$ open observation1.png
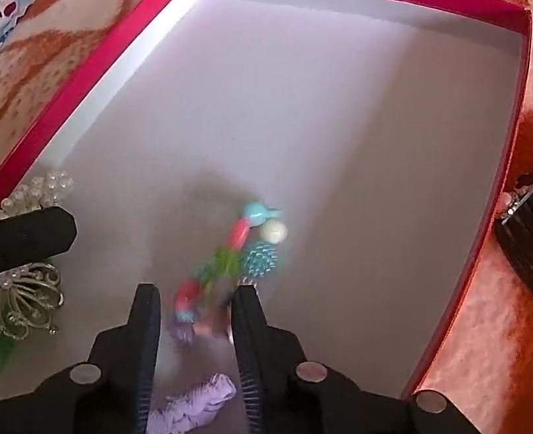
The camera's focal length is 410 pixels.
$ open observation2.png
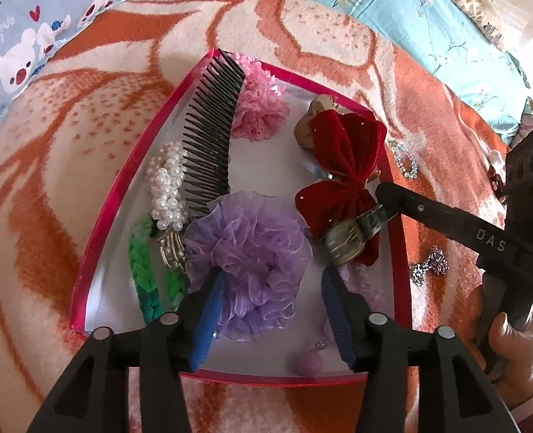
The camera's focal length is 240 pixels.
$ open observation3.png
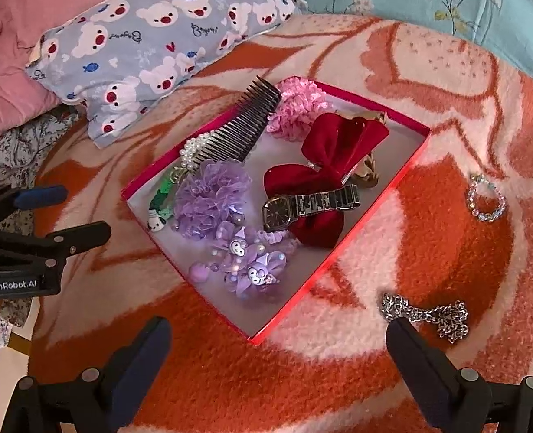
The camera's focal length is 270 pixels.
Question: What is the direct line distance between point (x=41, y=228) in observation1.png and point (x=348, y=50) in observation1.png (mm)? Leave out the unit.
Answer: 160

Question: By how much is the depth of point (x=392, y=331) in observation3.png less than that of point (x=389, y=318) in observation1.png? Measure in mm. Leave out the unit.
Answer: 32

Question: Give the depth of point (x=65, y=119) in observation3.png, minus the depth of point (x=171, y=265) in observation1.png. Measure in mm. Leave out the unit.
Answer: 356

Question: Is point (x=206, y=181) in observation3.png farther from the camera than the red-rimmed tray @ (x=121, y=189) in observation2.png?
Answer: Yes

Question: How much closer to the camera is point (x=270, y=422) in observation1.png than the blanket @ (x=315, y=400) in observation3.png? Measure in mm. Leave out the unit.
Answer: 75

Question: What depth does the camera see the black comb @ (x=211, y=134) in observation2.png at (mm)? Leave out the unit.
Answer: 158

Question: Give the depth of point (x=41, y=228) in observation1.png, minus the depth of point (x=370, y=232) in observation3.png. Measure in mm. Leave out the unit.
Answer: -80

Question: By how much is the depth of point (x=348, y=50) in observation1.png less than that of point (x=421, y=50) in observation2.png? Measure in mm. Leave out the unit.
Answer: 207

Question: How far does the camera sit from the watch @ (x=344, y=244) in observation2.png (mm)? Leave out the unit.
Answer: 162

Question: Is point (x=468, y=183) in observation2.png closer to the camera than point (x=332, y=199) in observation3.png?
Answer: No

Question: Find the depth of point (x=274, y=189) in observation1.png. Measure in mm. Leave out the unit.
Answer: 162

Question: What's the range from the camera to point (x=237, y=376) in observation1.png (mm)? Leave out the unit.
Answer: 132

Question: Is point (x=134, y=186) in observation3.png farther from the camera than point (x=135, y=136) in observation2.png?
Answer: Yes

